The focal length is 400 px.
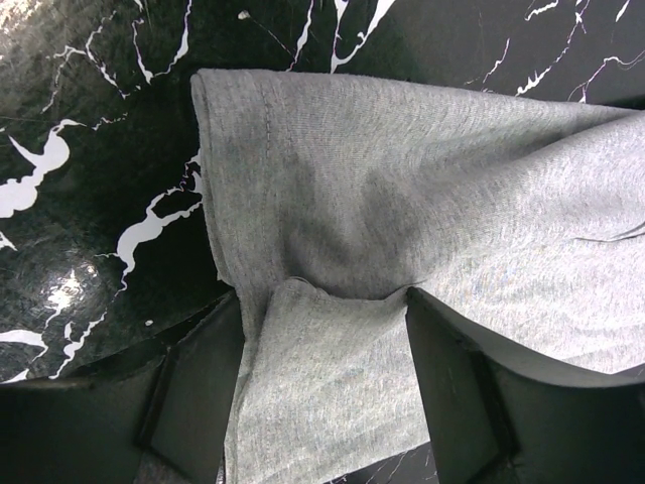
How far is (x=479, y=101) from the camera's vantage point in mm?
151

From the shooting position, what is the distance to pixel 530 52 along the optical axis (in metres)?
0.167

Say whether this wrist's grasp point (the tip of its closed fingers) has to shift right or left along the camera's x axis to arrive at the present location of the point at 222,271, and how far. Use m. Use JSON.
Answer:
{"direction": "left", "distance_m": 0.033}

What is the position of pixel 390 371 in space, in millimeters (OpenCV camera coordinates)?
(32, 62, 196)

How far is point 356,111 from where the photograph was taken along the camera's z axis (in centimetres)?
12.8

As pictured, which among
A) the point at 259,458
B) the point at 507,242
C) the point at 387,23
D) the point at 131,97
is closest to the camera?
the point at 131,97

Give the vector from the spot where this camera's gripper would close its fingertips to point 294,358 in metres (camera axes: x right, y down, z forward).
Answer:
(-0.010, 0.024, 0.002)

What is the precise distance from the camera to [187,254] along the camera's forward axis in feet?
0.452

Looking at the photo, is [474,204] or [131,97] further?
[474,204]

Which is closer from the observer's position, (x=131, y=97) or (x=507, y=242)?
(x=131, y=97)

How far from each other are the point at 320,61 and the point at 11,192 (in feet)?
0.332

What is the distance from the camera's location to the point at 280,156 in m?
0.121

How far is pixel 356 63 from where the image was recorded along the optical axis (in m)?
0.137

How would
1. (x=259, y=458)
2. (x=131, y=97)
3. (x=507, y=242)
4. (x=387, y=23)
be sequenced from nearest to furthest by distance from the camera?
(x=131, y=97) → (x=387, y=23) → (x=507, y=242) → (x=259, y=458)

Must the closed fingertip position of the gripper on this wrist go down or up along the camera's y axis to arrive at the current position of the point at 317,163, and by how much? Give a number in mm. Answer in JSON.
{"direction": "up", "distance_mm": 46}

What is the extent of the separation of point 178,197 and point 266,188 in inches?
1.18

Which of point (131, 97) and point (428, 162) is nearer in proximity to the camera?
point (131, 97)

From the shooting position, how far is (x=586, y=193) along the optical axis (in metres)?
0.182

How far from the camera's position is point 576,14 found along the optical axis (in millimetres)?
169

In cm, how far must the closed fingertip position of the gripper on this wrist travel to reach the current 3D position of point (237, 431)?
7.3

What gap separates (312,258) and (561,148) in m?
0.118

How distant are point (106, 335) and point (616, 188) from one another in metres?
0.237

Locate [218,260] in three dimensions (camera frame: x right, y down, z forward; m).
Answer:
(-0.036, 0.005, 0.131)

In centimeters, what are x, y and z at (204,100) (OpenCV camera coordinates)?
(-3.3, -4.0, 10.7)

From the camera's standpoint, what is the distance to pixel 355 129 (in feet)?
0.433

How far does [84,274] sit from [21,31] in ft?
0.226

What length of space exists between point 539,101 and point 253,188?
0.131m
